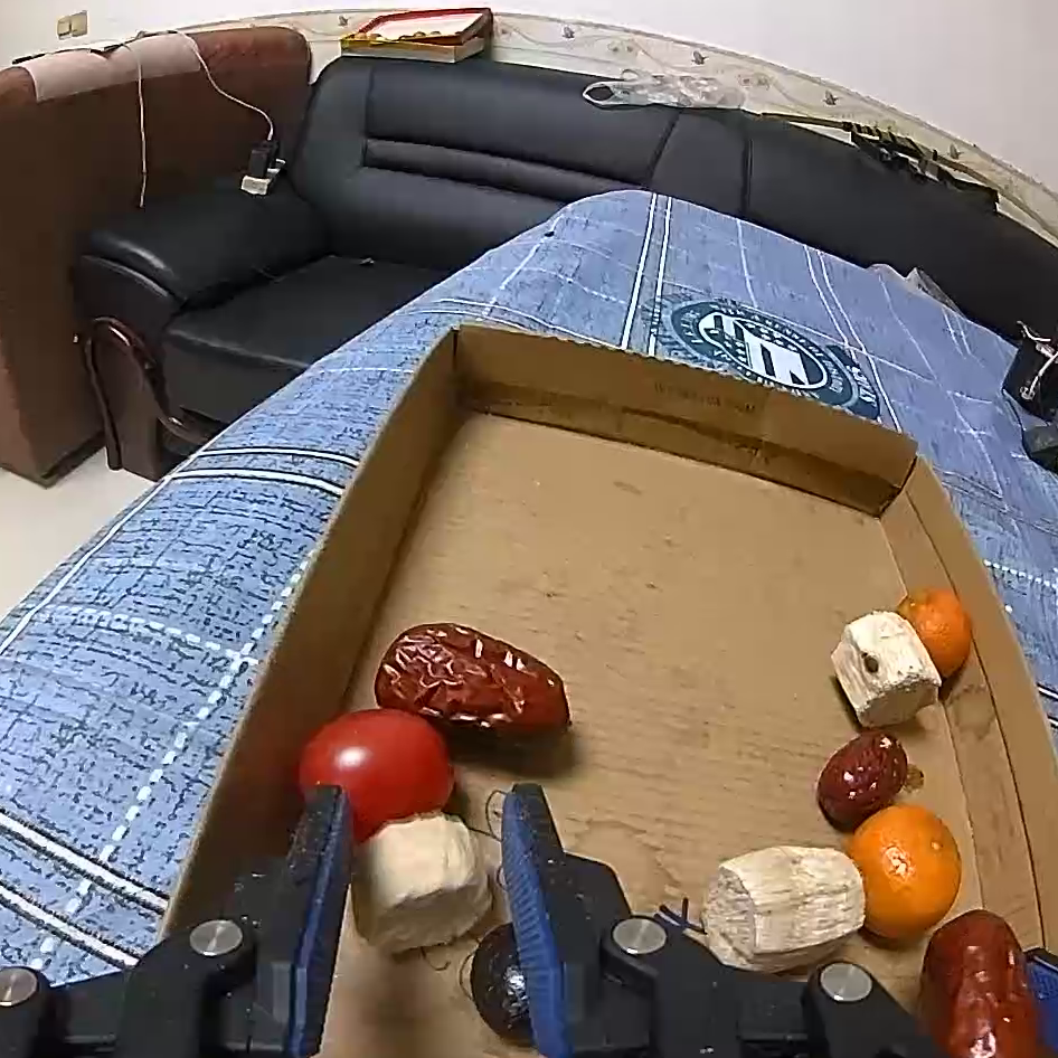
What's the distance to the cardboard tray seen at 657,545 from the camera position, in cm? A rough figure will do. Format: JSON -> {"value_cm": 22}
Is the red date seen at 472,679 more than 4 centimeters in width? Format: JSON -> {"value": false}
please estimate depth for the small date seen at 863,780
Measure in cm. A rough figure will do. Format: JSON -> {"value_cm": 15}
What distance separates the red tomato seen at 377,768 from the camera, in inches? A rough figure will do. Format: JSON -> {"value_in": 5}
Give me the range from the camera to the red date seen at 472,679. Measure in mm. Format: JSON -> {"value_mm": 151}
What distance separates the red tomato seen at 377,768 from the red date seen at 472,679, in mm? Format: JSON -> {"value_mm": 32}
